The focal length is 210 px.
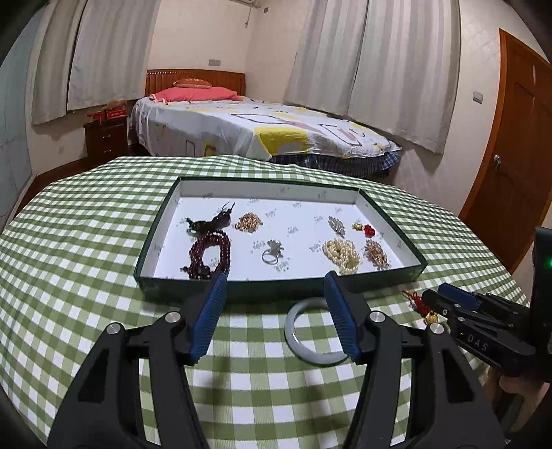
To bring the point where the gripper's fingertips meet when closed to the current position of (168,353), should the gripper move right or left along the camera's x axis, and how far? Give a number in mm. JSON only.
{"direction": "left", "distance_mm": 34}

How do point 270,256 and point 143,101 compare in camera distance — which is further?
point 143,101

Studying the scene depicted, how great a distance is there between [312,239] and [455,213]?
1.72 meters

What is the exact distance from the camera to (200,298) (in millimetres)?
86

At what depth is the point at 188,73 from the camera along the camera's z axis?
1894 millimetres

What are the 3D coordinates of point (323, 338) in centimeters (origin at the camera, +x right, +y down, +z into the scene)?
(4.2, 10.4, 16.8)

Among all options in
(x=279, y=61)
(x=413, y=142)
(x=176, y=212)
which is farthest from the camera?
(x=279, y=61)

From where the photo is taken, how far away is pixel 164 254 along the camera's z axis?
218 millimetres

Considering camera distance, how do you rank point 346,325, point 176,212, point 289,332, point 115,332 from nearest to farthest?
1. point 115,332
2. point 346,325
3. point 289,332
4. point 176,212

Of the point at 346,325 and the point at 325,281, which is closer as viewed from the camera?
the point at 346,325

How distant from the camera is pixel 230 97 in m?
1.96

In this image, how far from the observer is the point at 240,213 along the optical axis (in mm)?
313

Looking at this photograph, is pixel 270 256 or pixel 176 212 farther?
pixel 176 212

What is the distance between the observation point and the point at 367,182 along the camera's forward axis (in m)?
0.61

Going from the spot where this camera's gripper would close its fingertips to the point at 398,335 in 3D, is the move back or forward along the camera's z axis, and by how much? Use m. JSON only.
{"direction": "back", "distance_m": 0.068}

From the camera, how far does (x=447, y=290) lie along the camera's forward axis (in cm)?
17.1

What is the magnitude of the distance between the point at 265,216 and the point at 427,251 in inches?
11.66

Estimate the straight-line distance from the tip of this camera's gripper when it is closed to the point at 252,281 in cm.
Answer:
4.3

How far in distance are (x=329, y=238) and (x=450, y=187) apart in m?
1.65

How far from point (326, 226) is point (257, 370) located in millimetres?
232

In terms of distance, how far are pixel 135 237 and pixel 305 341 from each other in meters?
0.23

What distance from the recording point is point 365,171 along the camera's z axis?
1.20 metres

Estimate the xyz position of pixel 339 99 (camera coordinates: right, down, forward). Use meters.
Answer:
(0.570, -1.101, 1.608)

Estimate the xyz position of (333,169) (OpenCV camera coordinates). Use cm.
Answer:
(25.8, -24.0, 91.2)

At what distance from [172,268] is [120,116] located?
82.14 inches

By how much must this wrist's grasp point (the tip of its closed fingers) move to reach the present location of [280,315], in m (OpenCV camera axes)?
(0.004, 0.051, 0.055)

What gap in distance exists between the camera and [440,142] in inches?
46.19
